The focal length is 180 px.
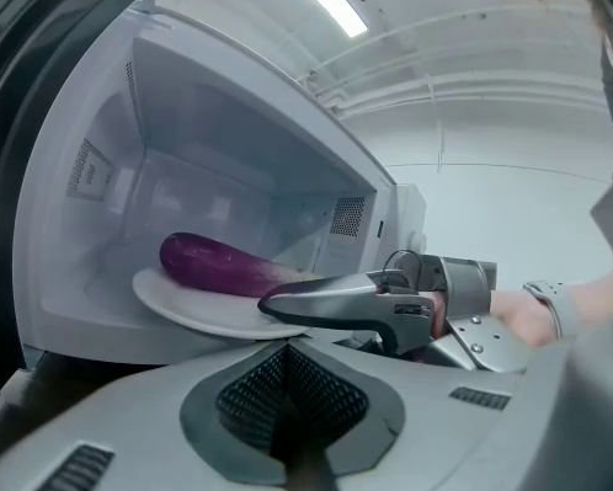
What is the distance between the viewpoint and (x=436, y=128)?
1.72 meters

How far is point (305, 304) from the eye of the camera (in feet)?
0.33

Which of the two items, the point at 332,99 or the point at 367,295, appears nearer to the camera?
the point at 367,295

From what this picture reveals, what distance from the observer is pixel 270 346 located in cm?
9.2

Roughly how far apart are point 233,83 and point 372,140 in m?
2.67

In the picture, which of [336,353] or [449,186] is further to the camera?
[449,186]

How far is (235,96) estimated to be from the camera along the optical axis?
0.11m

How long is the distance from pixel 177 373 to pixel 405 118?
2886 millimetres

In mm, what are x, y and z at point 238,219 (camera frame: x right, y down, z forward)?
(-145, -55, 377)

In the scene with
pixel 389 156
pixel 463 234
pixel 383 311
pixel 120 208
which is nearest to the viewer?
pixel 383 311

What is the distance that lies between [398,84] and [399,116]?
56.2 cm

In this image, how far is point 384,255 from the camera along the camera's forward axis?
0.25 meters

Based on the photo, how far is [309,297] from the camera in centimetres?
10.3

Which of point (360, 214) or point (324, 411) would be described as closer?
point (324, 411)

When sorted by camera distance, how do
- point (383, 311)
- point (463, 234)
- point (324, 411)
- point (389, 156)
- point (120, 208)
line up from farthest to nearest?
point (389, 156) > point (463, 234) > point (120, 208) > point (383, 311) > point (324, 411)

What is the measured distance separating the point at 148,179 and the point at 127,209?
65mm

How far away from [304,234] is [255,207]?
0.15m

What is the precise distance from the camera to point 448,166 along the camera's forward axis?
1.60 metres

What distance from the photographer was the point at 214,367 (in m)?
0.07

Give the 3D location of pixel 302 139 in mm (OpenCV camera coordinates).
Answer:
(-3, -99, 160)

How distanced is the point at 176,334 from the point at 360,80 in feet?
9.65

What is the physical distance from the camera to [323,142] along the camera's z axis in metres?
0.16

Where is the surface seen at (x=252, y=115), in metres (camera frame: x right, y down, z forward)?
(-0.045, -0.113, 0.137)
